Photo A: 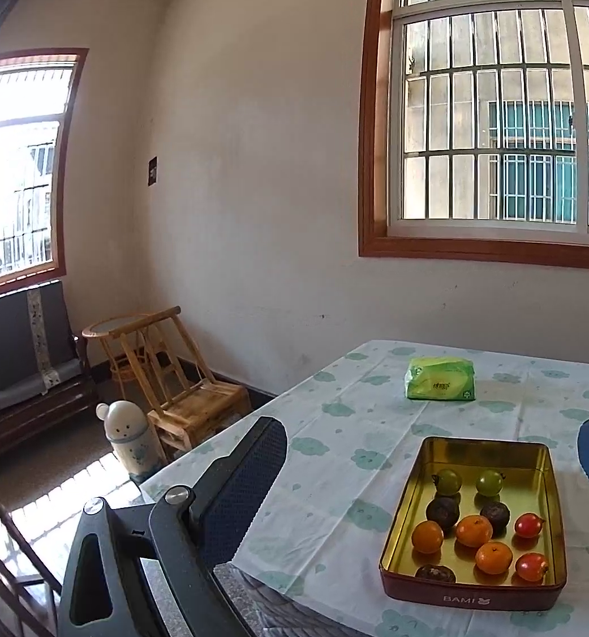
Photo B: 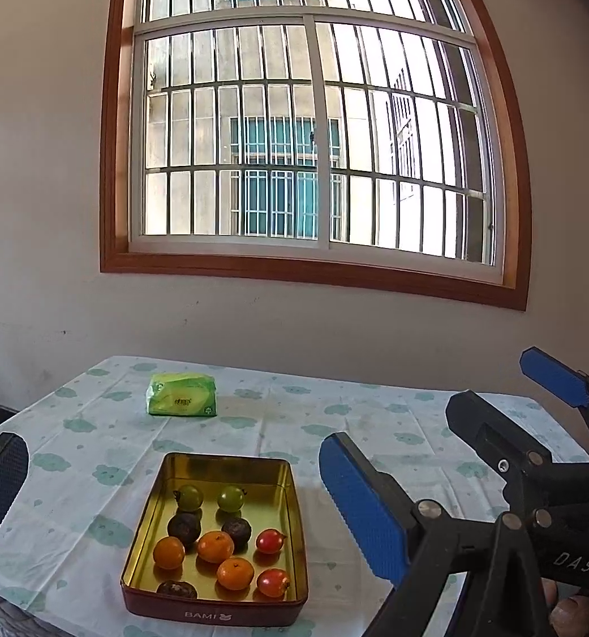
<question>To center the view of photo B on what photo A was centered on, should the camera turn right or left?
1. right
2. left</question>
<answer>2.</answer>
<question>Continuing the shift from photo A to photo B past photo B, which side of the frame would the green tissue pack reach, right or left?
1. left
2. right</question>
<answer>1.</answer>
